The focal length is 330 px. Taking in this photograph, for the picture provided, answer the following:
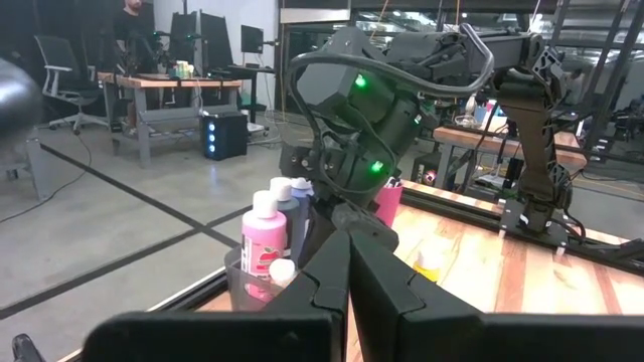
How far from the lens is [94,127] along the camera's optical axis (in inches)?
173.06

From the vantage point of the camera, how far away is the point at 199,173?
3.23m

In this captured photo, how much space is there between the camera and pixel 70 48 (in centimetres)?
376.5

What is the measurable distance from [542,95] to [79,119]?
502.7 cm

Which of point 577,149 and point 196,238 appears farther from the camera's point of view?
point 196,238

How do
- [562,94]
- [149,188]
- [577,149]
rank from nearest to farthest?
[562,94], [577,149], [149,188]

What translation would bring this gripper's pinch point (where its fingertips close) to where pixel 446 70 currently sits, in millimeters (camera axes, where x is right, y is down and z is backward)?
(104, -124, -192)

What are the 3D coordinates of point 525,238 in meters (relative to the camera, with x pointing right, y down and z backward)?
(0.420, 0.114, -0.672)

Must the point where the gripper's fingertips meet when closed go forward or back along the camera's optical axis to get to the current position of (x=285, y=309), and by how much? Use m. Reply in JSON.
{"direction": "back", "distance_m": 0.052}

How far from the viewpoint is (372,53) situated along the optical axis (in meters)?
0.28

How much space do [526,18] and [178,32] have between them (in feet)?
13.51

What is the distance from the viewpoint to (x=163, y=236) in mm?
2098

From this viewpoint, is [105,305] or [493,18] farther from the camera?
[493,18]

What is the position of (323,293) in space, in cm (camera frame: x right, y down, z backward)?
(0.0, 2.1, -6.4)

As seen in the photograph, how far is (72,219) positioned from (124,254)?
652 millimetres

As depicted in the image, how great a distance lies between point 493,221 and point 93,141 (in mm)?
4464

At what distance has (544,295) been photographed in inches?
20.21

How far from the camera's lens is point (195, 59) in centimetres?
356.0

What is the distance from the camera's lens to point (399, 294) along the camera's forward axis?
65mm

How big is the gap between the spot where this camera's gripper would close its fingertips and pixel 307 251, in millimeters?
252

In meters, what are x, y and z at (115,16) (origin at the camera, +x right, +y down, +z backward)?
(-2.205, -1.772, -3.404)

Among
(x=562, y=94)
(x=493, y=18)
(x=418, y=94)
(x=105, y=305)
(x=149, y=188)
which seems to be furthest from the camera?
(x=493, y=18)

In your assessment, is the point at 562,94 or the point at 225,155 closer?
the point at 562,94

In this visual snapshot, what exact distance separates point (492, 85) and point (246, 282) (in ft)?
1.49

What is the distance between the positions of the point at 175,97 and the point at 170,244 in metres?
2.07

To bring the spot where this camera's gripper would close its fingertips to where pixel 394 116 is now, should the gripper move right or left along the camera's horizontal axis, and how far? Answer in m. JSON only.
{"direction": "right", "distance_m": 0.056}

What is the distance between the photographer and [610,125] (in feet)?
7.36
